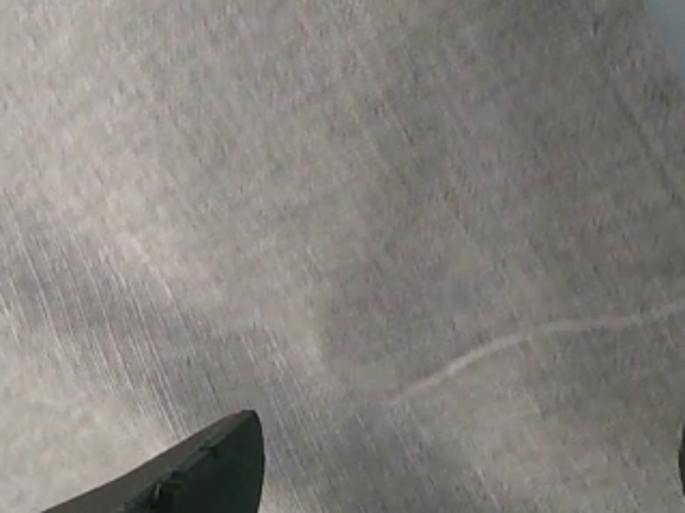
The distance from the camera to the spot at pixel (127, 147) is 19 centimetres.
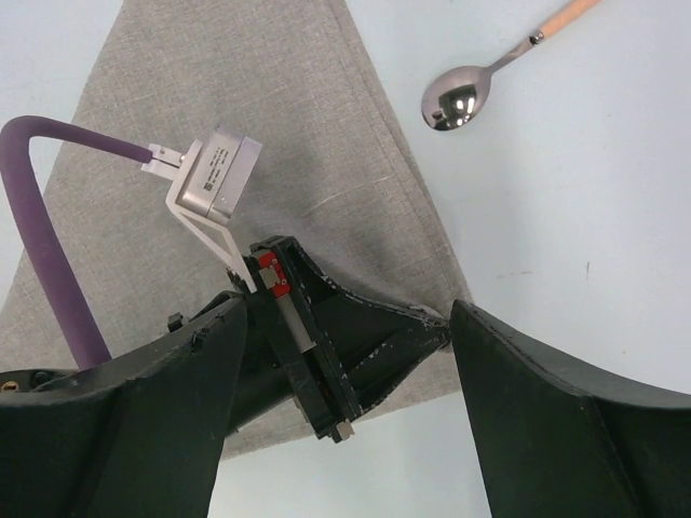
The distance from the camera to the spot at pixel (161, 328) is 32 centimetres.
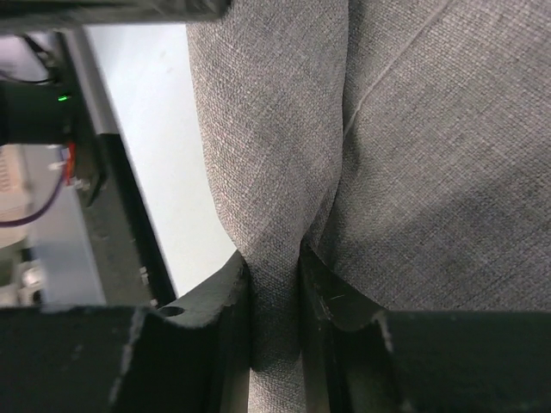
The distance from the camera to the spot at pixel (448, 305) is 11 centimetres.
